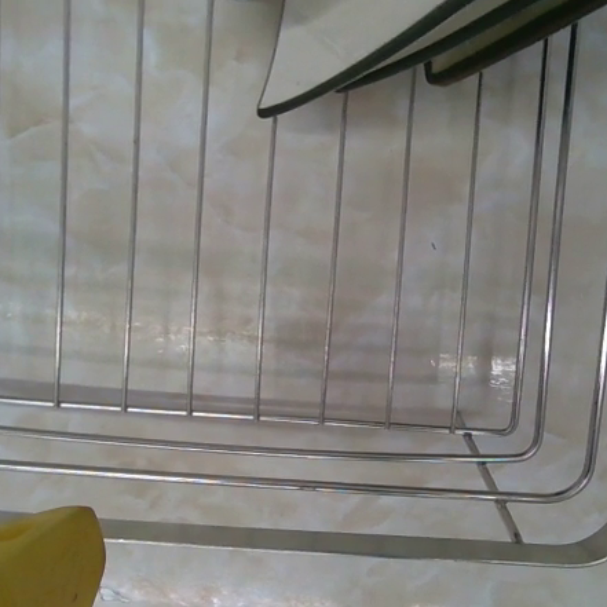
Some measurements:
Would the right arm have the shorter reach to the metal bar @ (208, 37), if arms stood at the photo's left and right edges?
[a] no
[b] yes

a

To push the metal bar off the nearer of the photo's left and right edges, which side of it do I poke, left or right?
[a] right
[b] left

a

